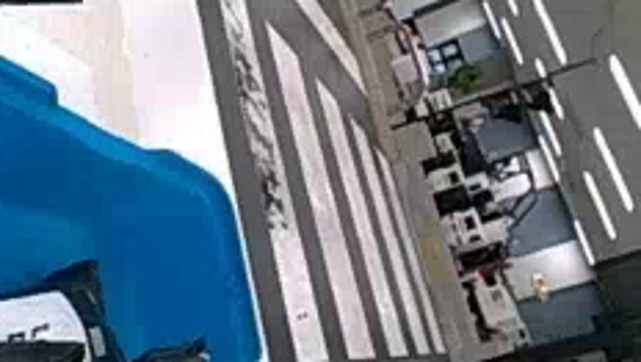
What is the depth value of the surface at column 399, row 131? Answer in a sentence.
As far as I can tell, the surface at column 399, row 131 is 7.44 metres from the camera.
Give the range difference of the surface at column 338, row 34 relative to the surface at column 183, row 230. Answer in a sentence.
The extra depth of the surface at column 338, row 34 over the surface at column 183, row 230 is 6.17 metres.
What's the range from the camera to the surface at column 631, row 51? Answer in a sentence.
The surface at column 631, row 51 lies at roughly 5.76 metres from the camera.
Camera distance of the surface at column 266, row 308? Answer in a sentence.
In camera coordinates, the surface at column 266, row 308 has a depth of 2.48 metres.
